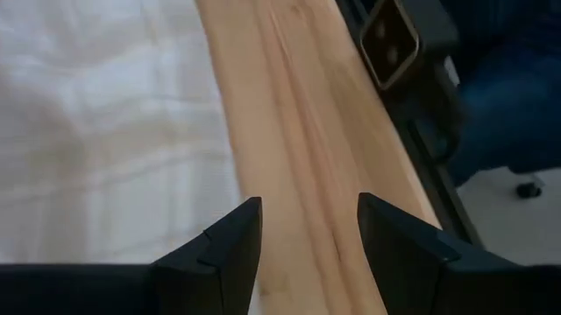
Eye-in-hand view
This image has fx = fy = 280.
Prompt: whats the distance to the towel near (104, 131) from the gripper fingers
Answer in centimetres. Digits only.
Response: 13.9

